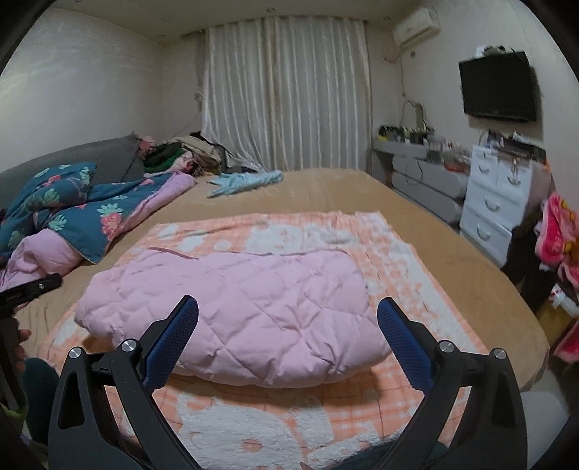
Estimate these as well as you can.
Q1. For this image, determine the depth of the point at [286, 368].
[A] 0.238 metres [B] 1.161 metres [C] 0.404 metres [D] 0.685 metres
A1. A

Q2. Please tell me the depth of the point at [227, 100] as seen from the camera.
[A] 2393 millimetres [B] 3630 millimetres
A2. A

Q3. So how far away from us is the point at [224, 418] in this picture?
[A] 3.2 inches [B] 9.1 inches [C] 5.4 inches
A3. B

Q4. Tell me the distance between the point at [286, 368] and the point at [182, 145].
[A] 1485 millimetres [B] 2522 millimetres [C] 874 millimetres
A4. B

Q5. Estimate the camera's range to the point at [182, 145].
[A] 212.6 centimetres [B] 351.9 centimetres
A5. A

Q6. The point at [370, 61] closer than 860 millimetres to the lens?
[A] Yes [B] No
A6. B

